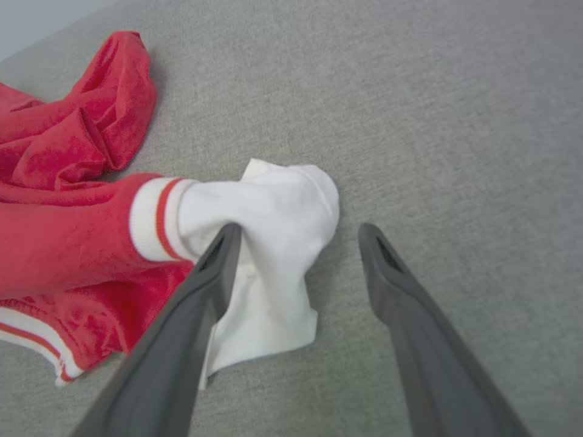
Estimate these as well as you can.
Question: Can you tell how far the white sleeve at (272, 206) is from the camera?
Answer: Depth: 11.4 centimetres.

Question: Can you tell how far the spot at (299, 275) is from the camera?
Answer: Depth: 11.8 centimetres.

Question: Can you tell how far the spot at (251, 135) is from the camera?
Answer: Depth: 17.1 centimetres.

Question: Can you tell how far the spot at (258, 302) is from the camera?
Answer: Depth: 13.1 centimetres.

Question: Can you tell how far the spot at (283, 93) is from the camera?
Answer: Depth: 17.7 centimetres.

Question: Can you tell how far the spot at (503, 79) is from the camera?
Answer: Depth: 14.9 centimetres.

